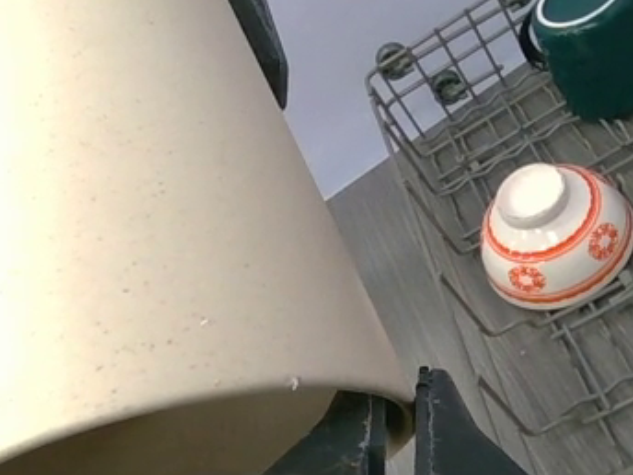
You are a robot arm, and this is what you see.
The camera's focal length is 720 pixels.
[request] Point to the dark green mug.
[reply] (x=598, y=35)
[request] Who's closer to the camera, the spot at pixel (x=153, y=45) or the spot at pixel (x=453, y=405)?
[reply] The spot at pixel (x=453, y=405)
[request] What's the distance from my viewpoint to the spot at pixel (x=372, y=348), in mm?
[reply] 116 mm
